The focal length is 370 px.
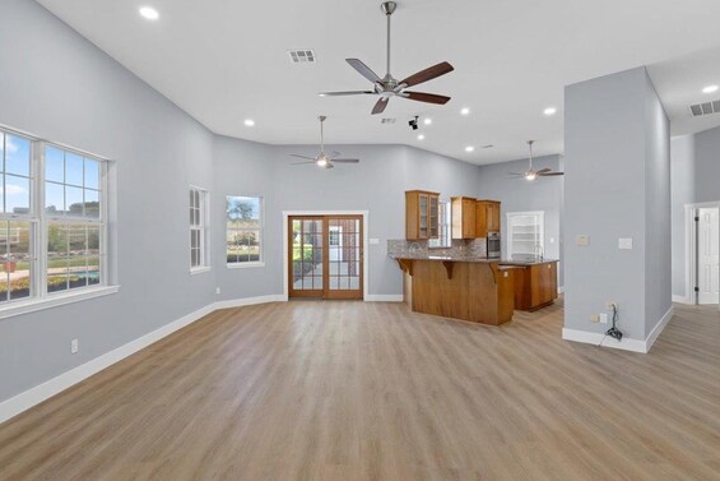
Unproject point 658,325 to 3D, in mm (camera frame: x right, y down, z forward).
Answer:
(4047, 1162, 5181)

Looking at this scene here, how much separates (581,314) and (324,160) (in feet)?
15.2

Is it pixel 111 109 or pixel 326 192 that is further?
pixel 326 192

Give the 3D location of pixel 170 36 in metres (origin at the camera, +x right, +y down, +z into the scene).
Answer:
(-1.91, -2.05, 3.61)

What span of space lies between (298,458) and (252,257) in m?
5.79

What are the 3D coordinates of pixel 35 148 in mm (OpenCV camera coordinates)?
(-2888, -815, 3143)

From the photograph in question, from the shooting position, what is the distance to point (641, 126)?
4.46 m

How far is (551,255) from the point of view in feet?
31.4

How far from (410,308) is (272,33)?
16.6ft

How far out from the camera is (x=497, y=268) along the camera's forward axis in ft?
18.8

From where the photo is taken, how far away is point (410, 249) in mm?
8163

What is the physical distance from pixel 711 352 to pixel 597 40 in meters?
3.82

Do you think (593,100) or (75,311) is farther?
(593,100)

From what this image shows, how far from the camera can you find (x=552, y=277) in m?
7.48

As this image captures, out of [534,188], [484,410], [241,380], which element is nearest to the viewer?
[484,410]

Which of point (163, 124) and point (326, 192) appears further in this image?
point (326, 192)

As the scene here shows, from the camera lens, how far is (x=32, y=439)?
8.05 feet

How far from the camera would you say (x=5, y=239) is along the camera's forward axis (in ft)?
9.44

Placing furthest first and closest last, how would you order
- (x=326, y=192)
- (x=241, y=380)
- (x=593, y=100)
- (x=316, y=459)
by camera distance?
(x=326, y=192) → (x=593, y=100) → (x=241, y=380) → (x=316, y=459)

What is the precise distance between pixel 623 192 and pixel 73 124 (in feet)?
20.0

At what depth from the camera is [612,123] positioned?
4639 mm

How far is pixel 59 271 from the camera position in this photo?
11.3 feet

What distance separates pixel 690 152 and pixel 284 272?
335 inches
